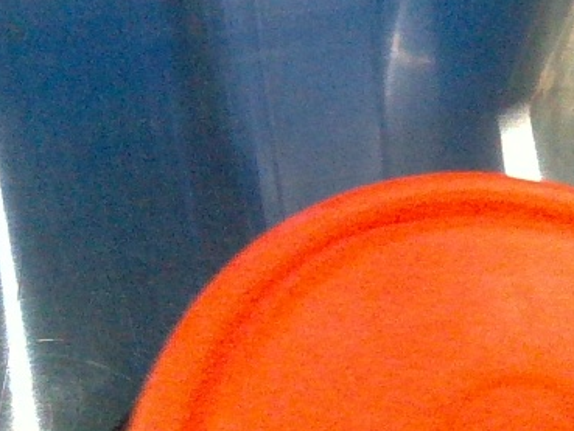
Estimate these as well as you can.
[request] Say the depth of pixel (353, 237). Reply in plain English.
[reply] The depth of pixel (353, 237) is 0.070 m.
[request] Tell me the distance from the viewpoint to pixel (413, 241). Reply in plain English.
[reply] Pixel (413, 241) has a depth from the camera of 0.069 m.
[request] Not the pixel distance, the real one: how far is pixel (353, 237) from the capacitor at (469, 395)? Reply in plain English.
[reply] The 3D distance between pixel (353, 237) and the capacitor at (469, 395) comes to 0.021 m.
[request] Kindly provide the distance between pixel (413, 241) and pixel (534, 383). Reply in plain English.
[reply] Measured point to point, pixel (413, 241) and pixel (534, 383) are 0.019 m apart.
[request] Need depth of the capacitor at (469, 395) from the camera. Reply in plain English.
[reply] The z-distance from the camera to the capacitor at (469, 395) is 0.063 m.
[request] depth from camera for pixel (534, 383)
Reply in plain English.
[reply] In camera coordinates, pixel (534, 383) has a depth of 0.063 m.
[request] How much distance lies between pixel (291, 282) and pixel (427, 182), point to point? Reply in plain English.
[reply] distance from pixel (291, 282) to pixel (427, 182) is roughly 0.019 m
